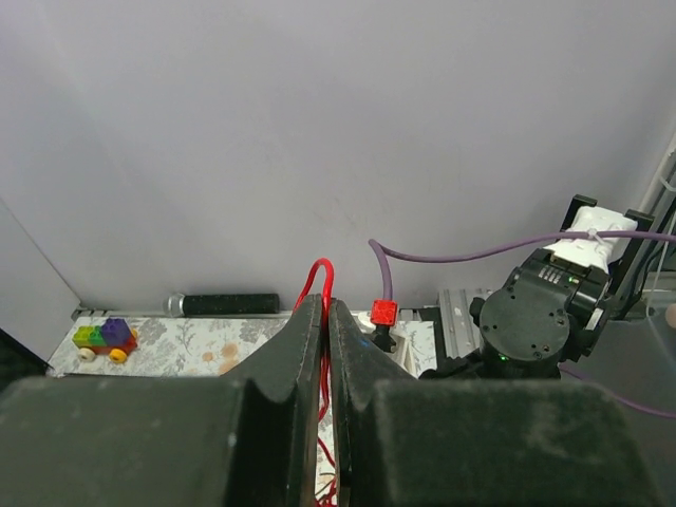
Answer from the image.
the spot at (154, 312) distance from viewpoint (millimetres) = 837
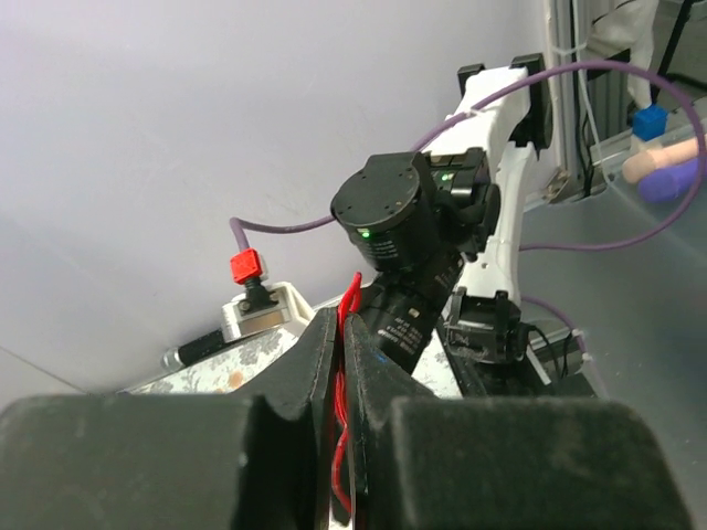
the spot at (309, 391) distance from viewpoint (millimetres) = 82
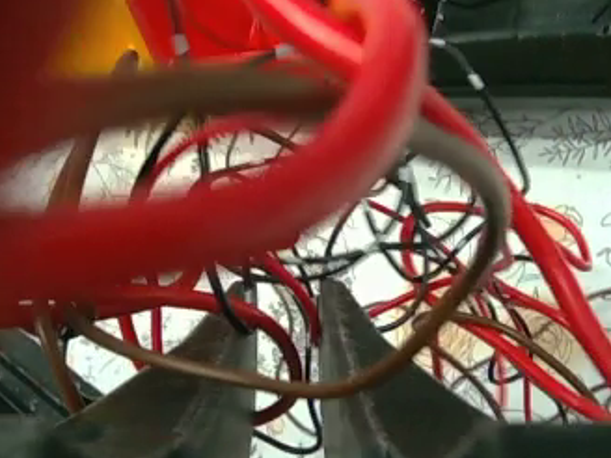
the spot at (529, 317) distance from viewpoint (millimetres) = 264
